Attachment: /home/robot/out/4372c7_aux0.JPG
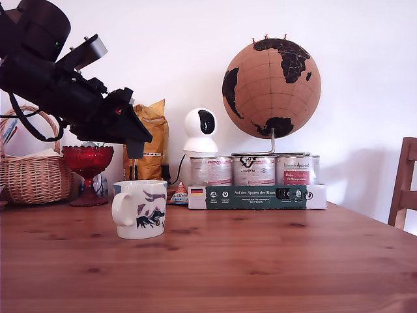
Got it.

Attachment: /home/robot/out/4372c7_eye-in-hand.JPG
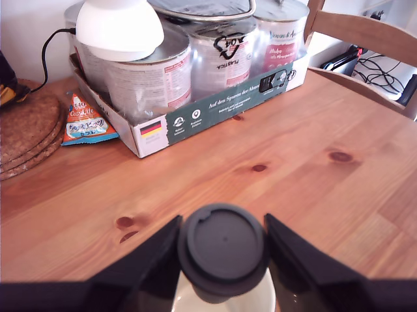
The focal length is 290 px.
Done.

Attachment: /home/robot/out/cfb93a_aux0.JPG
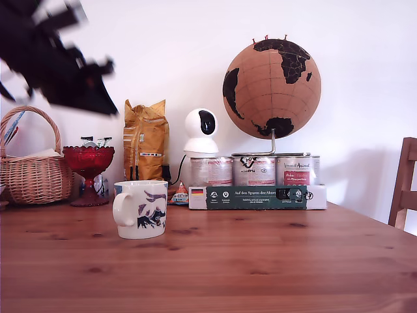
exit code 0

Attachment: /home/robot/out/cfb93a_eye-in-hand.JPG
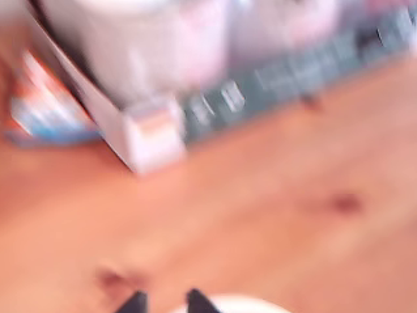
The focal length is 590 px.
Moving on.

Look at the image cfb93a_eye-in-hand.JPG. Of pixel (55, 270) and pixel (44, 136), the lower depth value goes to pixel (55, 270).
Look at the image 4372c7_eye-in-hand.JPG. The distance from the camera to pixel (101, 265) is 267 mm.
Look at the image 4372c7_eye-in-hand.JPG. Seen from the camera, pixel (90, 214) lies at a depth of 306 mm.
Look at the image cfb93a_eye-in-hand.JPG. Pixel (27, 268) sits 336 mm from the camera.
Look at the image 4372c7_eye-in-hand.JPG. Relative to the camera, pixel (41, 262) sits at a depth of 267 mm.
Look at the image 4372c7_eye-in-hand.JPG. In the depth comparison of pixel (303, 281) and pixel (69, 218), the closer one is pixel (303, 281).
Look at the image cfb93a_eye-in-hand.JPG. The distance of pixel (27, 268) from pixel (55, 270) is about 16 mm.
